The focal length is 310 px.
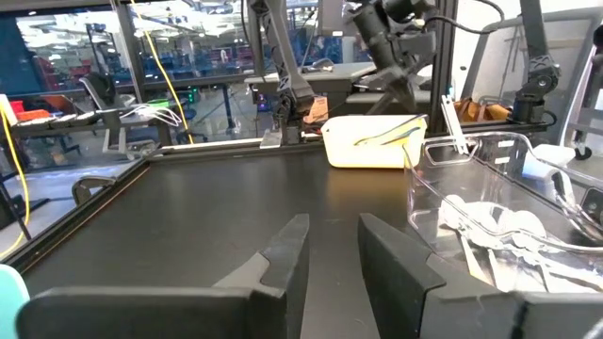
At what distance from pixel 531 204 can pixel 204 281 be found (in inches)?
18.09

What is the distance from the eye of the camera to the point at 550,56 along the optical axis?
66.6 centimetres

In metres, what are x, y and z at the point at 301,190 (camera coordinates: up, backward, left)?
(-0.032, -0.540, 0.006)

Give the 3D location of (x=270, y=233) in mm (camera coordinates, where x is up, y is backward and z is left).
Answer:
(-84, -421, 46)

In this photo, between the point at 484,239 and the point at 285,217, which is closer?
the point at 484,239

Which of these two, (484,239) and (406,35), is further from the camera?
(406,35)

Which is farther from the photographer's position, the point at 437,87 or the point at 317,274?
the point at 437,87

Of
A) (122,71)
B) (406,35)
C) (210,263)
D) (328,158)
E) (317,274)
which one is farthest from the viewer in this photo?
(122,71)

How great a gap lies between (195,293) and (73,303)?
15 millimetres

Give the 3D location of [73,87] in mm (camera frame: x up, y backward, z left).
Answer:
(951, -3357, 2573)

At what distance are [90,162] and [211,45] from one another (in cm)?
193.6

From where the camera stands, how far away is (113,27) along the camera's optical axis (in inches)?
127.70

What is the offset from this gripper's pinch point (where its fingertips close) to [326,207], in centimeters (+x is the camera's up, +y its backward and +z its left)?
(-3.5, -36.5, -2.4)

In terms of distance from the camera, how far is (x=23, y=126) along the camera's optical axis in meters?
1.877

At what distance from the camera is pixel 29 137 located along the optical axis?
194.7 cm

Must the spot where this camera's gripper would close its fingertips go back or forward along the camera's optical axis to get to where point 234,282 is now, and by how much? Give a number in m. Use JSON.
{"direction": "back", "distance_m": 0.049}

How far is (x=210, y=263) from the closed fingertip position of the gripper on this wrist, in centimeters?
30.2

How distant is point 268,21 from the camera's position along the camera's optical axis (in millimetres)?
691

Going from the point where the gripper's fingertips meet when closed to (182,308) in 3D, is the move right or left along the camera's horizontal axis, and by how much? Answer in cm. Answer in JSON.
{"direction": "left", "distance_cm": 2.4}

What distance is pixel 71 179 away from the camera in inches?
128.60

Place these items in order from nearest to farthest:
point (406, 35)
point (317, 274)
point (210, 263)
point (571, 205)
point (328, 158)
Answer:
point (317, 274), point (210, 263), point (571, 205), point (406, 35), point (328, 158)

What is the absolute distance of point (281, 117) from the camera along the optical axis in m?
0.732

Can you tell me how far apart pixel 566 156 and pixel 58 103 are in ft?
9.360

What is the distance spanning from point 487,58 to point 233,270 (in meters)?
1.388

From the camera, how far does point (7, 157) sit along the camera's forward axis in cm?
240.4

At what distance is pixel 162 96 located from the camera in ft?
11.418

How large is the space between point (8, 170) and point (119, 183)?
9.711 feet
